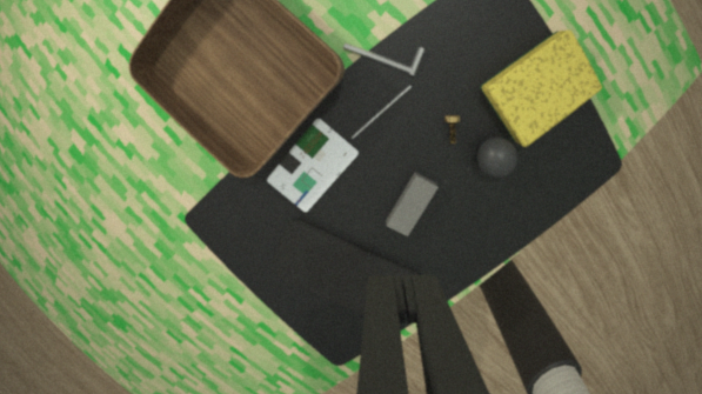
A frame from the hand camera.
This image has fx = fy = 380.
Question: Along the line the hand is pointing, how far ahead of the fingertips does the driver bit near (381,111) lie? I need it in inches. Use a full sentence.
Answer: Ignoring sideways offset, the driver bit near (381,111) is ahead of the fingertips along the tool axis by 11 inches.

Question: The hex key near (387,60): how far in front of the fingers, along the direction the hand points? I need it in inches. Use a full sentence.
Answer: To be level with the hex key near (387,60), the gripper must still advance 11 inches.

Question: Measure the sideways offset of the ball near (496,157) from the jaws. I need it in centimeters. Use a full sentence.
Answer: The lateral shift required before the jaws line up with the ball near (496,157) is 11 centimeters right.

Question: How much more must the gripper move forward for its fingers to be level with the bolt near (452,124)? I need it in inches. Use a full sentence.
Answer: The remaining forward travel before the fingers are even with the bolt near (452,124) is 11 inches.

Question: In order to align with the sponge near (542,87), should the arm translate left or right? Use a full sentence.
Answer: In the photo, the sponge near (542,87) is found to the right of the gripper.

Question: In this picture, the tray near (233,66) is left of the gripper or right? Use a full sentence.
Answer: To line up with the tray near (233,66), the gripper must shift left.

